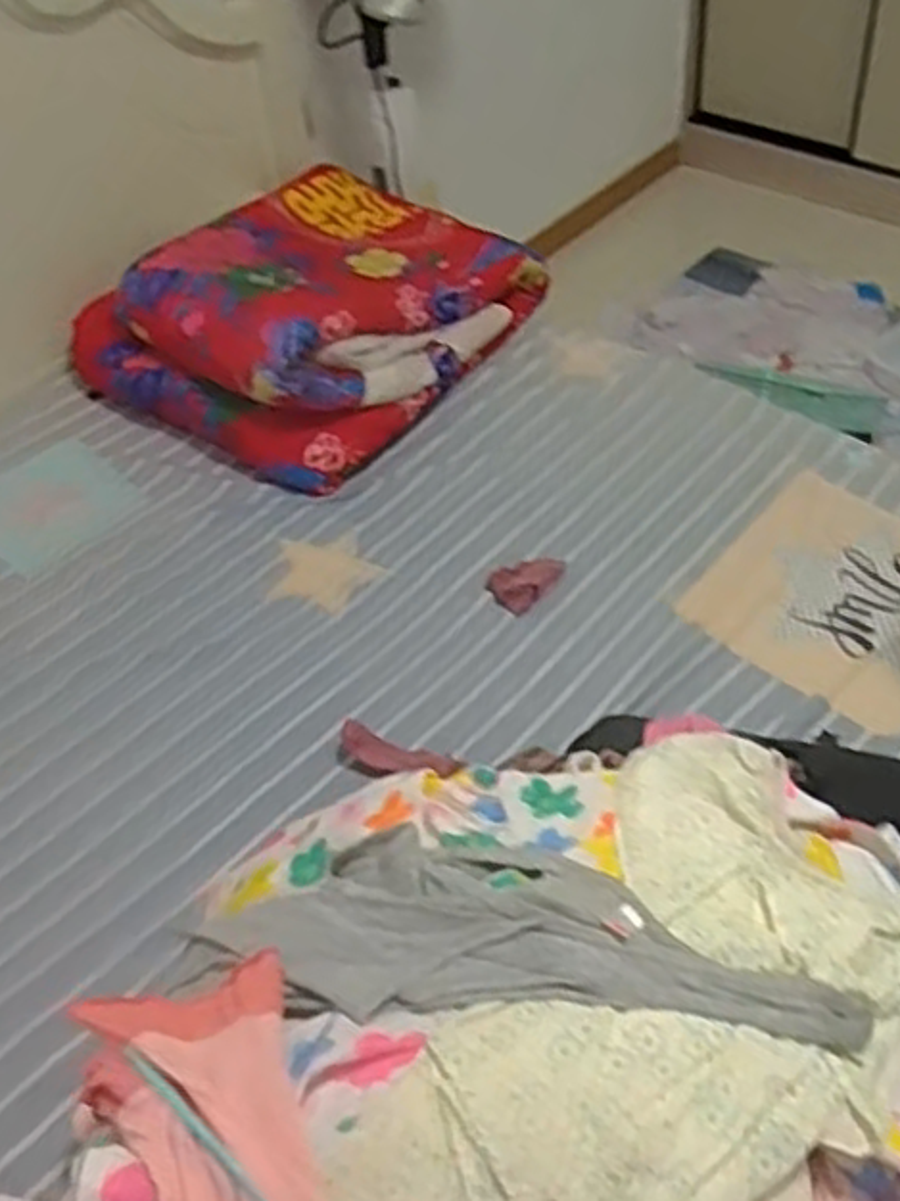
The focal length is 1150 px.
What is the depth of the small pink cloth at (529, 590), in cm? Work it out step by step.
Endpoints: (504, 610), (561, 560)
Actual size ≈ 9.7 cm
Apparent size = √((561 - 504)² + (610 - 560)²) = 76 px
Depth = focal length × actual size / apparent size = 1150 × 9.7 / 76 = 146.8 cm
